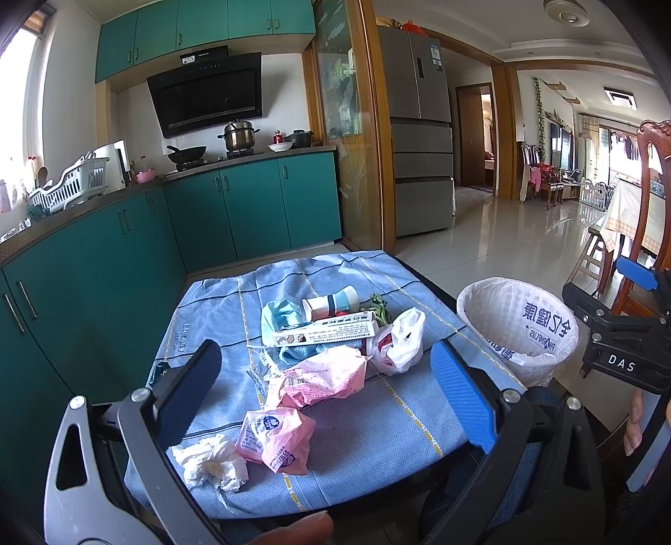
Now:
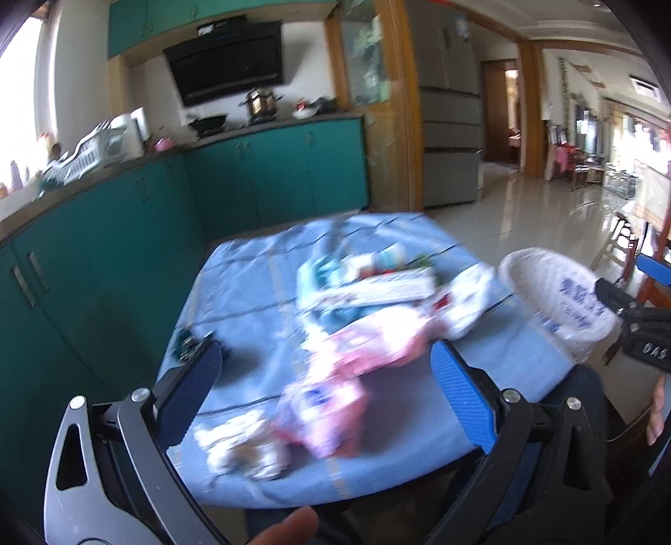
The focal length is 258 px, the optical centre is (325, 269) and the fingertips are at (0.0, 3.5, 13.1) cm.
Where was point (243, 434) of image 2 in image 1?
[210, 452]
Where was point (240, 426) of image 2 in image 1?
[208, 446]
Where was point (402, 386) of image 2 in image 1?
[347, 416]
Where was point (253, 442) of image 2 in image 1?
[219, 459]
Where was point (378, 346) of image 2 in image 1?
[324, 380]
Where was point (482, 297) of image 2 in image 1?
[419, 336]
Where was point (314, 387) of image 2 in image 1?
[268, 414]
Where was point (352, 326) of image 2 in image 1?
[306, 362]
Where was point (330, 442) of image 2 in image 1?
[278, 461]
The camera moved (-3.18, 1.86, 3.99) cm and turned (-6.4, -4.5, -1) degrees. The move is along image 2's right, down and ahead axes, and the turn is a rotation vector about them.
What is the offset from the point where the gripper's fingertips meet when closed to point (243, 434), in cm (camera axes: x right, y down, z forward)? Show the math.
Same point in image 1: (210, 452)
Lens distortion: too large to triangulate
Estimated depth ≈ 17.2 cm
Right of the camera ≈ -6.7 cm
Down from the camera ≈ 13.5 cm
From the fingertips = (right, down, depth) - fingertips = (-6.7, 13.5, 17.2) - (0.0, 3.5, 13.1) = (-6.7, 10.0, 4.1) cm
Between the fingers? no
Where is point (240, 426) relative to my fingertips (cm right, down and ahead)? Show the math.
Same point in image 1: (208, 446)
Lens distortion: too large to triangulate
Estimated depth ≈ 17.8 cm
Right of the camera ≈ -7.1 cm
Down from the camera ≈ 13.2 cm
From the fingertips = (right, down, depth) - fingertips = (-7.1, 13.2, 17.8) - (0.0, 3.5, 13.1) = (-7.1, 9.7, 4.7) cm
Between the fingers? no
